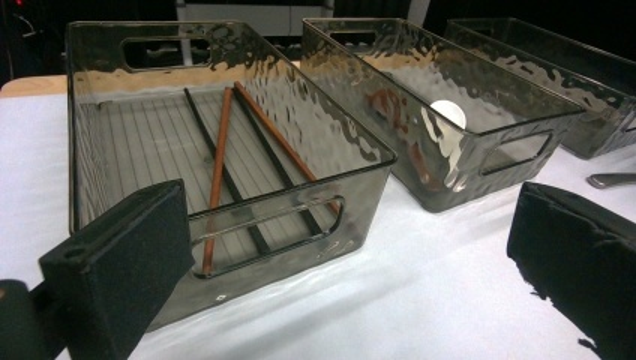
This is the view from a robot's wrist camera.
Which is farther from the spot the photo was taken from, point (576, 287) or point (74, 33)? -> Point (74, 33)
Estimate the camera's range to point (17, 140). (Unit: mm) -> 268 mm
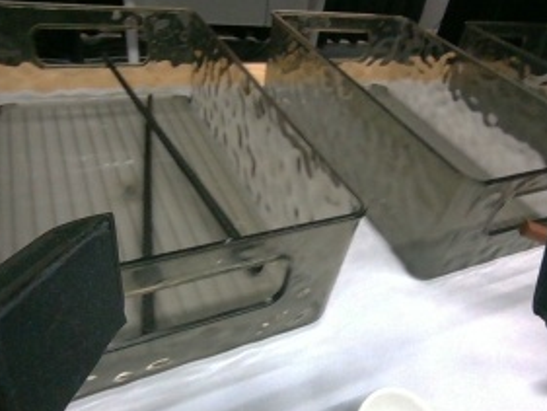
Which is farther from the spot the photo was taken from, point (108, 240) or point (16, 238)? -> Point (16, 238)
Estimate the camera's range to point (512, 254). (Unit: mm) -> 287 mm
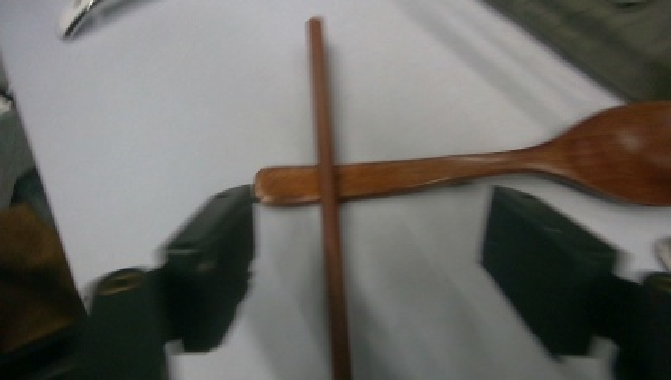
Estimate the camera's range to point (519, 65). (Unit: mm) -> 159 mm
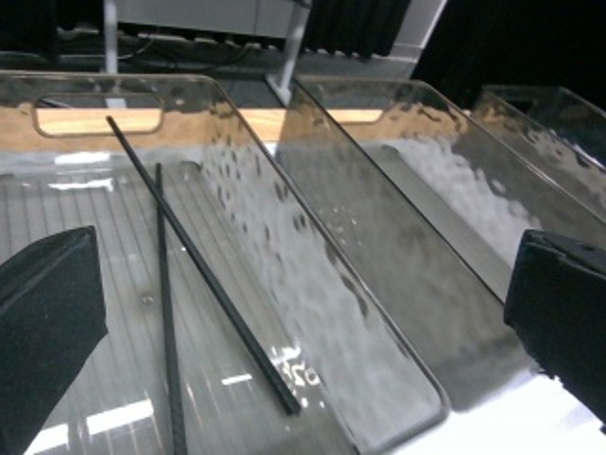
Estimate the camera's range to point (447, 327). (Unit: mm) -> 239 mm
